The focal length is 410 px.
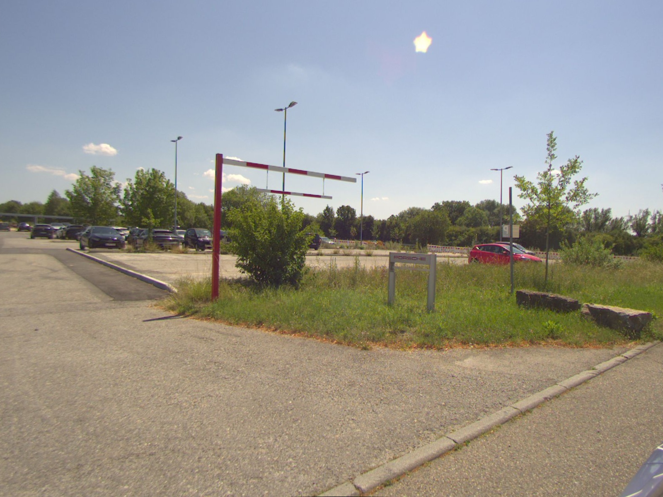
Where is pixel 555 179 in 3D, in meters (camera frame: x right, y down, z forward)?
(7.13, -2.13, 12.94)

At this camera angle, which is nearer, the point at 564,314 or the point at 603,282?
the point at 564,314

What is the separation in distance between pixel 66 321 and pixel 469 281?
942cm

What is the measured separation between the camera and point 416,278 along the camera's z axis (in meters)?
10.1

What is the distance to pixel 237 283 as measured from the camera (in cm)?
871

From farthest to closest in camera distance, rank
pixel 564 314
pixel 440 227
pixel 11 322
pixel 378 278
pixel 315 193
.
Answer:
1. pixel 440 227
2. pixel 378 278
3. pixel 315 193
4. pixel 564 314
5. pixel 11 322

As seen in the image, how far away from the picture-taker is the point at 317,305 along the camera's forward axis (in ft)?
23.8

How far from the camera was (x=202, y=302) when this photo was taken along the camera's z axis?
784cm

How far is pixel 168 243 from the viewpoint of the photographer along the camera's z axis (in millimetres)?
25324

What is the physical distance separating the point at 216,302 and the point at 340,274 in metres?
3.59

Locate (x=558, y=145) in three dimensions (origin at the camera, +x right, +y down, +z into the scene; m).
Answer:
(7.10, -3.09, 12.69)

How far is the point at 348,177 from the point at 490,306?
447 centimetres

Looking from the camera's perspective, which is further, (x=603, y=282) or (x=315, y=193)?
(x=603, y=282)

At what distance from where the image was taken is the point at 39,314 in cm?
667

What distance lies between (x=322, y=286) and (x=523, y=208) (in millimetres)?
7456

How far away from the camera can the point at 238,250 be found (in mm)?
9590

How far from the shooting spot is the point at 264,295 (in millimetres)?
8157

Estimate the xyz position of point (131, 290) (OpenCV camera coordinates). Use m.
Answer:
(-4.44, 0.89, 9.25)

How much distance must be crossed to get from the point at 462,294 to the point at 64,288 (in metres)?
8.90

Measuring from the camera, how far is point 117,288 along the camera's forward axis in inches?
373

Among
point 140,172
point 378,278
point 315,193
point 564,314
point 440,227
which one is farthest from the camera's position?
point 440,227

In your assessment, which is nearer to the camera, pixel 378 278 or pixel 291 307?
pixel 291 307

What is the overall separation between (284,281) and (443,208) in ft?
232
